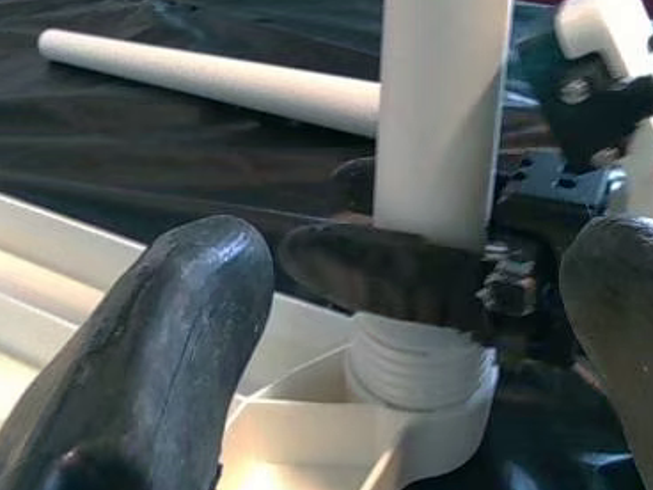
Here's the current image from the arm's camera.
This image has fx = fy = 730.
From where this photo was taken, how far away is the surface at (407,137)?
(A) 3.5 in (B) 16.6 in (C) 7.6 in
(C)
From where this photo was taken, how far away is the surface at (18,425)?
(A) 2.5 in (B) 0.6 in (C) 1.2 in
(A)
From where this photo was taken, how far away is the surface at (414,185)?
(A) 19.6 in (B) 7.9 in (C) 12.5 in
(B)
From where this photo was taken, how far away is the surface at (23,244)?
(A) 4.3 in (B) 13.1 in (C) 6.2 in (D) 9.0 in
(B)
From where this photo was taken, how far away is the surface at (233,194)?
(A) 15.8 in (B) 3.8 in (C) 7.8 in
(A)
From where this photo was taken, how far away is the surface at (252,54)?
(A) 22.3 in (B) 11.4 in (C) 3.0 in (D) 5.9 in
(A)
